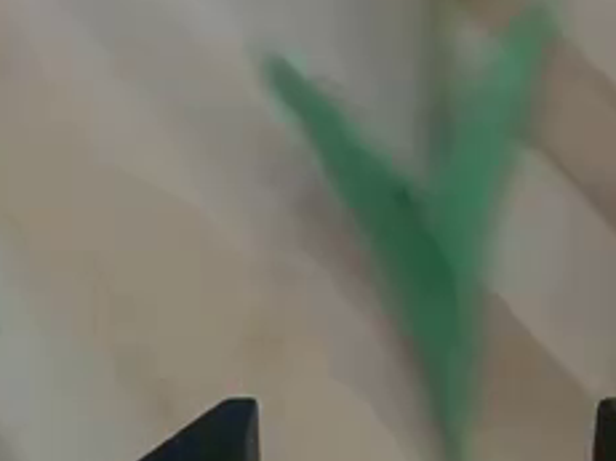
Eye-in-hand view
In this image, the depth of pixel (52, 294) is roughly 25.3 cm.
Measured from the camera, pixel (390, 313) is 21.9 cm away.
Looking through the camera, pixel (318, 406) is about 22.6 cm away.
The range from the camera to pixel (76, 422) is 25.0 cm.
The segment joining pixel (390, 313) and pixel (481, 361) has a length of 2.6 cm.
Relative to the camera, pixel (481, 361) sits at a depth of 21.0 cm.
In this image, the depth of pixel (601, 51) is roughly 20.3 cm.
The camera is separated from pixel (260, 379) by 23.1 cm.
